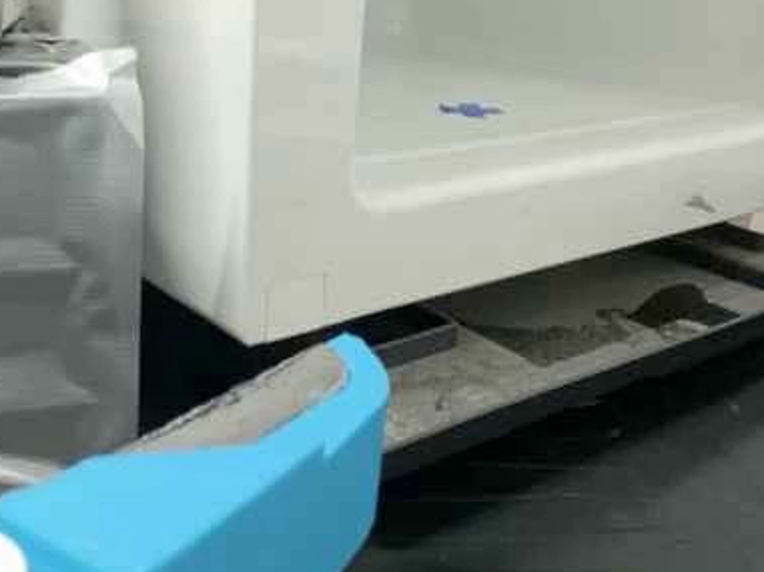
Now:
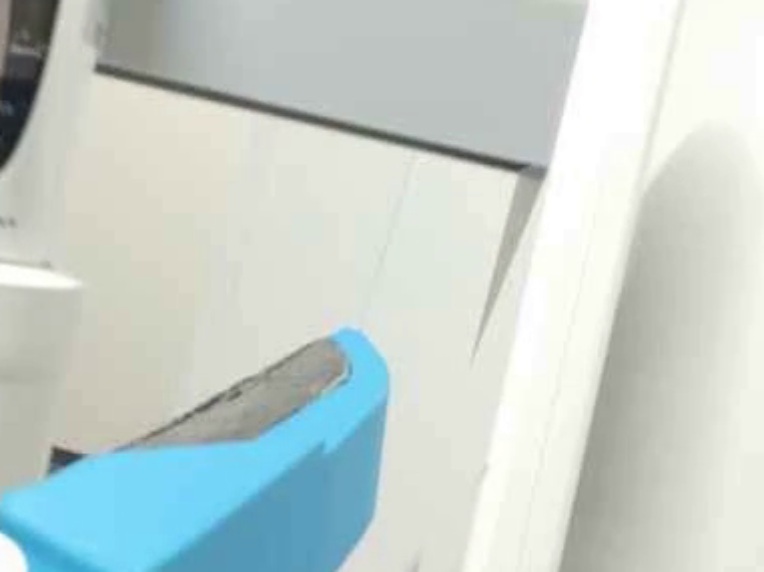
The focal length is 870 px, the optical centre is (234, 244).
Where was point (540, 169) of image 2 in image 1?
out of view
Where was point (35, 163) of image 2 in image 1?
out of view
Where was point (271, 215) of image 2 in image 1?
out of view
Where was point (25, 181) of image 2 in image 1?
out of view
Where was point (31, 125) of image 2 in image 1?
out of view
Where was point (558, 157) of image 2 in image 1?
out of view
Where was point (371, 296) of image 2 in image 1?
out of view
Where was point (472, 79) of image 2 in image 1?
out of view
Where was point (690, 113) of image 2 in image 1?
out of view
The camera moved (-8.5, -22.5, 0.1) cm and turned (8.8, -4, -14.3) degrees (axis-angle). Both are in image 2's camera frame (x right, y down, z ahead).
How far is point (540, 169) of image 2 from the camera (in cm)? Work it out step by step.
Same point in image 1: out of view, so can't triangulate
Depth by eye ≈ 20.2 cm
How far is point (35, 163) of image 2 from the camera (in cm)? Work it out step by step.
Same point in image 1: out of view, so can't triangulate
Depth by eye ≈ 17.9 cm
